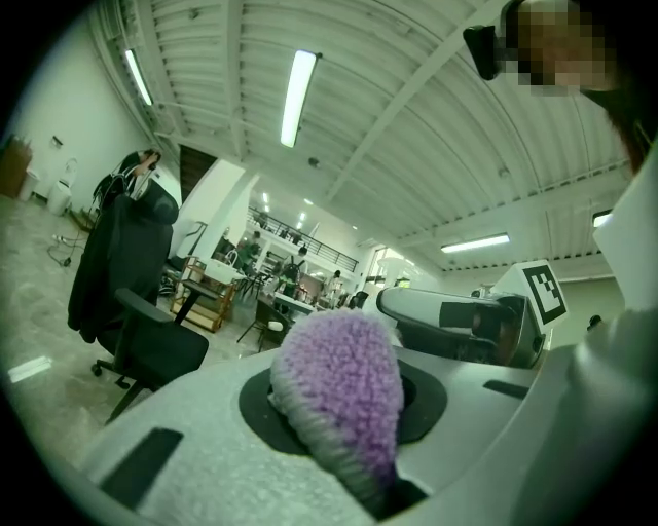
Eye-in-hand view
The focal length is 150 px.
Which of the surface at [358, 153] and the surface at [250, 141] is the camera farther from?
The surface at [250, 141], I'd say.
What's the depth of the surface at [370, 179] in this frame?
Maybe 2.30 meters.
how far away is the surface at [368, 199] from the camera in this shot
It's roughly 2.79 meters from the lens.
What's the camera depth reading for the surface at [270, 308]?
1.76 meters.
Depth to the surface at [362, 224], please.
Somewhere near 3.37 meters.
